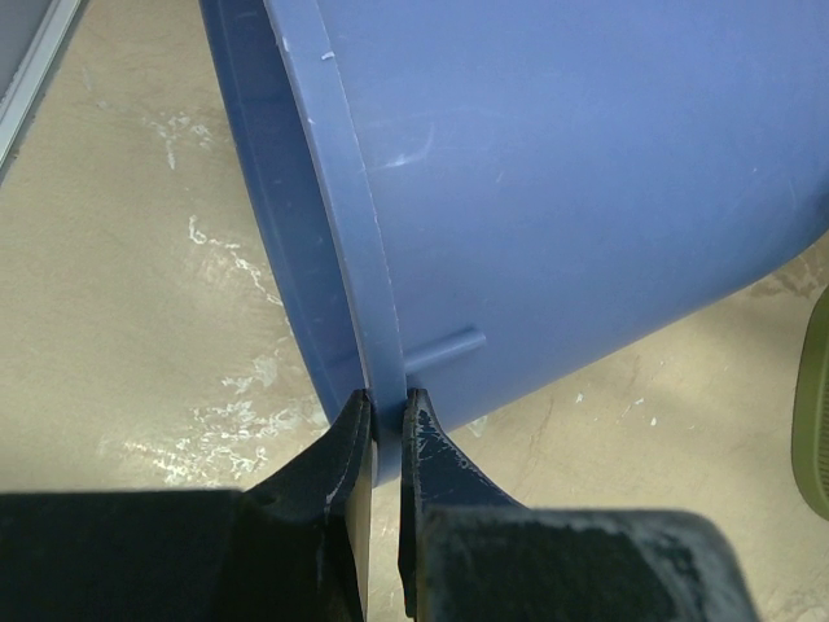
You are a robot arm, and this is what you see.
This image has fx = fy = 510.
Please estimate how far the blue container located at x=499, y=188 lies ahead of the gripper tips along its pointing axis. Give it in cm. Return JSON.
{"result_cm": 2.0}
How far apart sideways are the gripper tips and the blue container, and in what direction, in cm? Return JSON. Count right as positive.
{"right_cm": 2.7}
